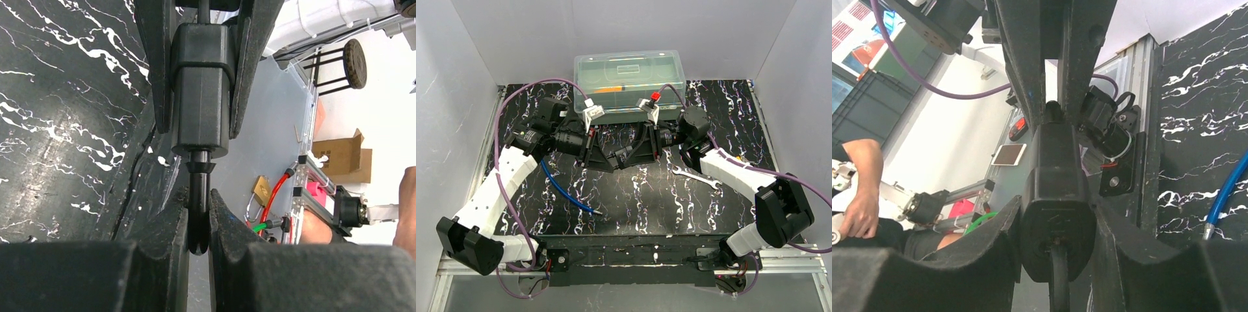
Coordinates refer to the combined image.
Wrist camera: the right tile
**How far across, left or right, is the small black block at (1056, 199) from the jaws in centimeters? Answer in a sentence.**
The off-center distance of the small black block at (1056, 199) from the gripper centerline is 0.6 centimetres to the right.

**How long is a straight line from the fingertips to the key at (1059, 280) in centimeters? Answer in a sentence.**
The separation between the fingertips and the key at (1059, 280) measures 5.7 centimetres.

